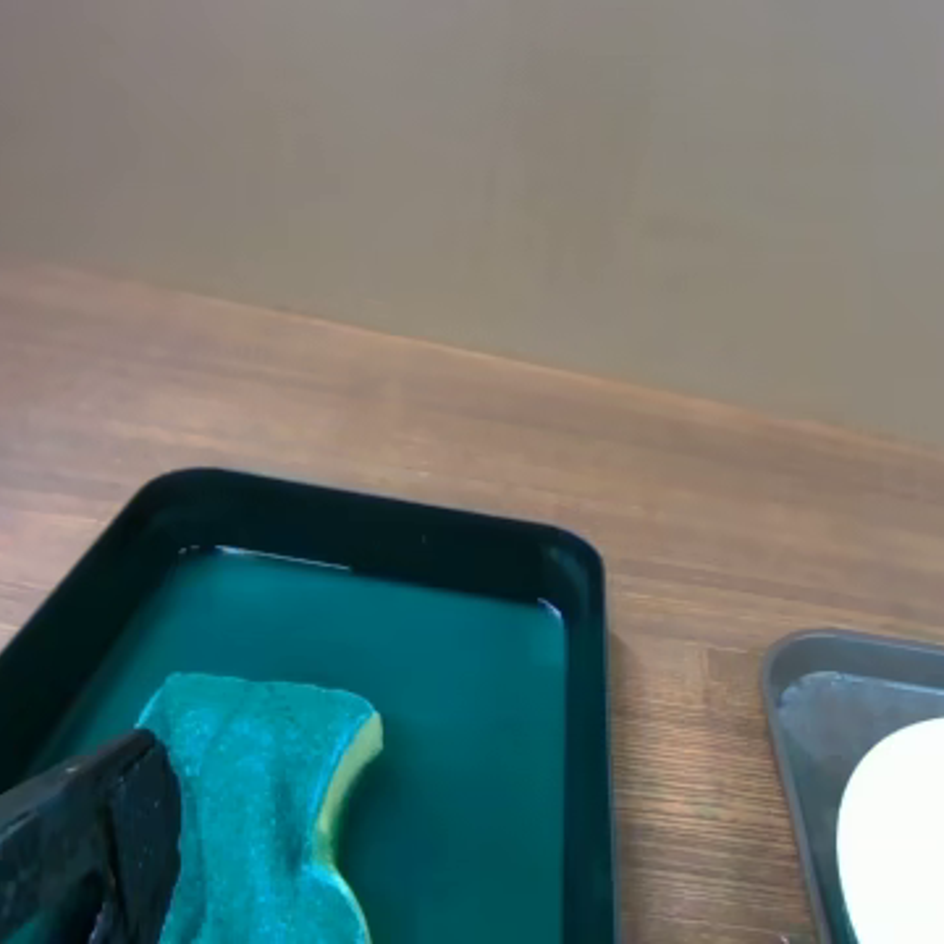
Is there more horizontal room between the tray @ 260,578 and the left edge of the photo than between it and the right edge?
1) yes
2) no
2
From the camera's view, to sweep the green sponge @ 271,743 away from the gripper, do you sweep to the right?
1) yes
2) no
2
